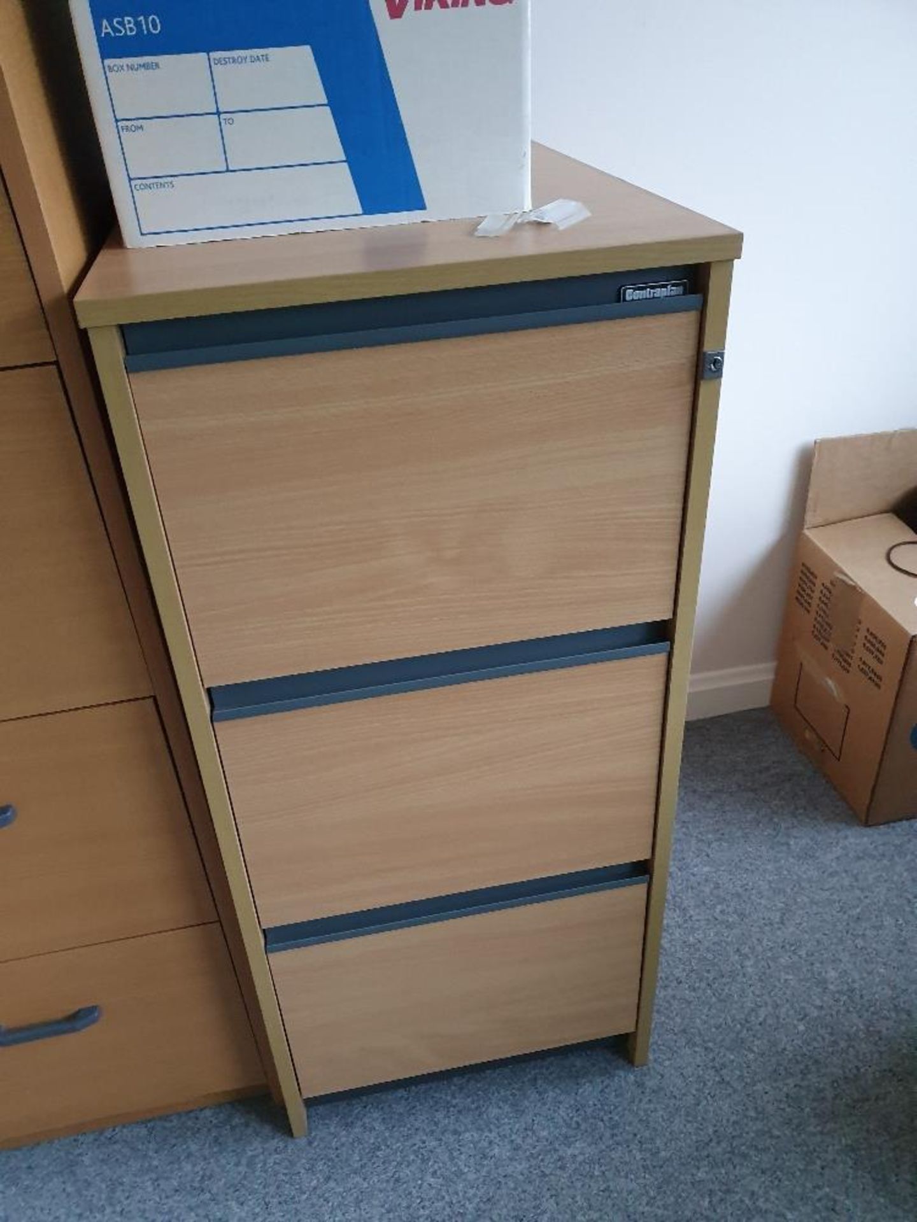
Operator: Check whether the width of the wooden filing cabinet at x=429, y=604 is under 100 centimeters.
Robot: Yep.
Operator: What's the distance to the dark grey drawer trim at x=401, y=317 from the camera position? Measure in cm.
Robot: Approx. 106.2 centimeters.
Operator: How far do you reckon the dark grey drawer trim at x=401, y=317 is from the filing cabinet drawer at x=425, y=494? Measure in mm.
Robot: Approx. 155 millimeters.
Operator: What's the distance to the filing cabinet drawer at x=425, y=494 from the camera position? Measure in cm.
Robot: Approx. 113.0 centimeters.
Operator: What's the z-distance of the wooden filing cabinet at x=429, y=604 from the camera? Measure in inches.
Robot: Approx. 46.6 inches.
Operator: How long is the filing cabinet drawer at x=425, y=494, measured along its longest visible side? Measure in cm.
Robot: Approx. 44.9 centimeters.
